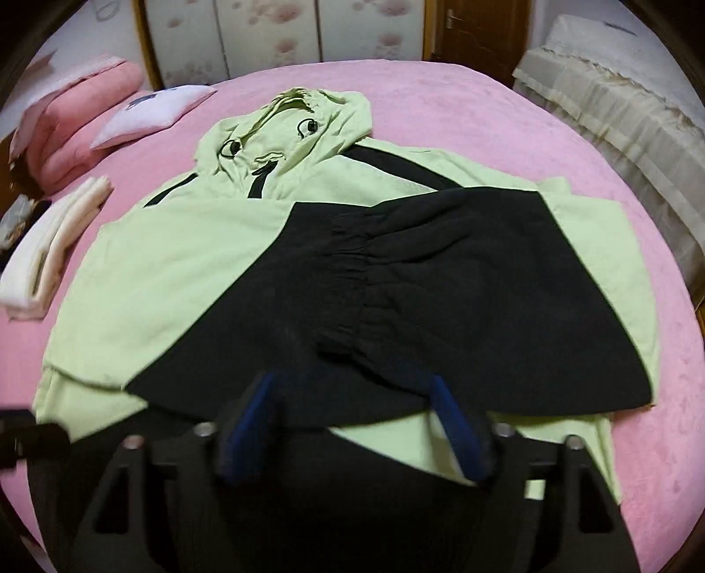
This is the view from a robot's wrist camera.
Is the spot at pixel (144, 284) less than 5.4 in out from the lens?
no
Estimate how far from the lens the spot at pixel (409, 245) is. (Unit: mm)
186
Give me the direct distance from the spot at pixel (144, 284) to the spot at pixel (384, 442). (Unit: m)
0.244
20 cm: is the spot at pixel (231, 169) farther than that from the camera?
yes
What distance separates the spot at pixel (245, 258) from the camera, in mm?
211
